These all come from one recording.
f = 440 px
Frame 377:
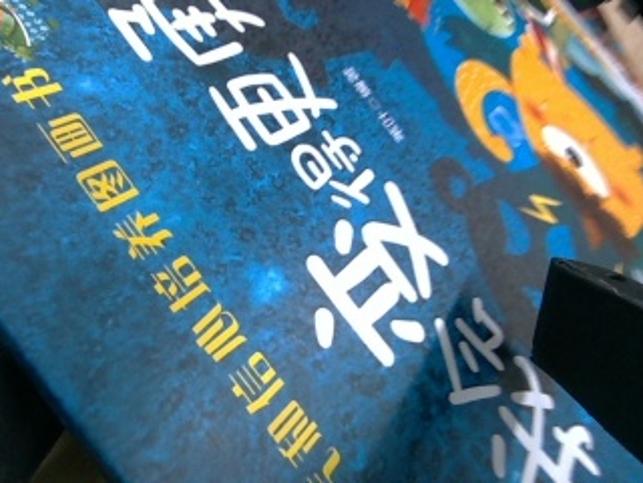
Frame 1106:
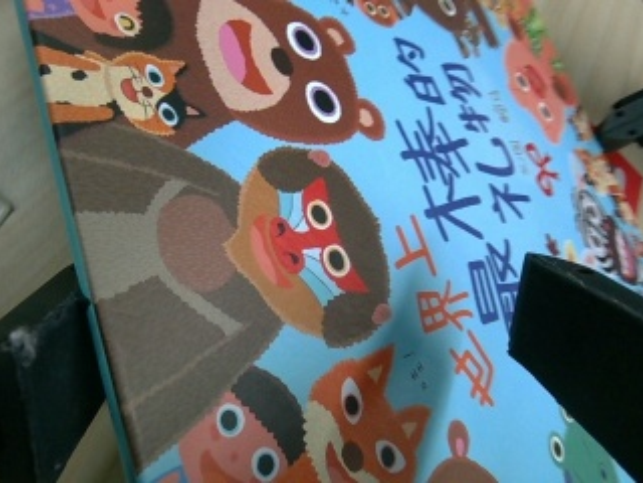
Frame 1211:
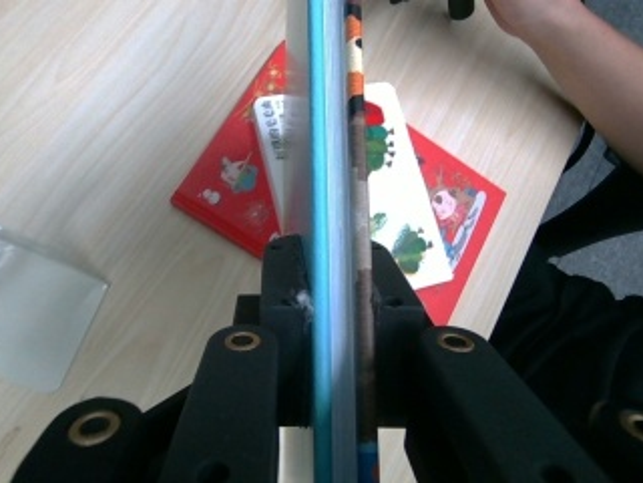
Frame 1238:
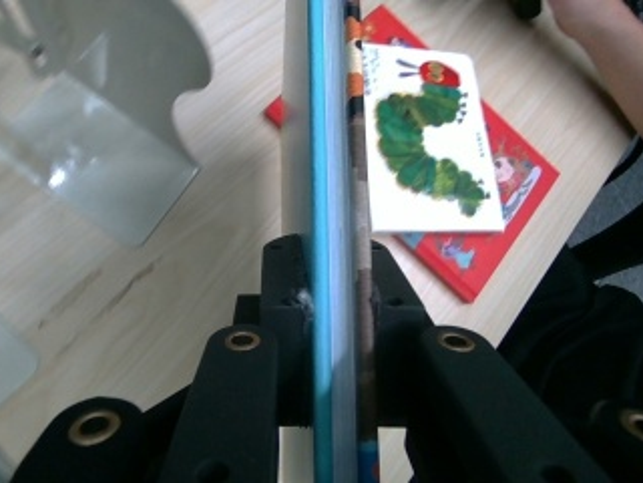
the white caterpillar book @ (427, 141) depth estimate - 40 cm
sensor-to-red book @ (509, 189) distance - 43 cm
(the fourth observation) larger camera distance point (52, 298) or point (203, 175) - Point (203, 175)
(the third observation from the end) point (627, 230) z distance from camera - 22 cm
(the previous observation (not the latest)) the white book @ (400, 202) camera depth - 37 cm
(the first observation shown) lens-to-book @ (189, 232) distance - 7 cm
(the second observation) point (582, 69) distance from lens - 33 cm
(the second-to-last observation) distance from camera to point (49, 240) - 30 cm
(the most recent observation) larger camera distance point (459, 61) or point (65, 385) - Point (459, 61)
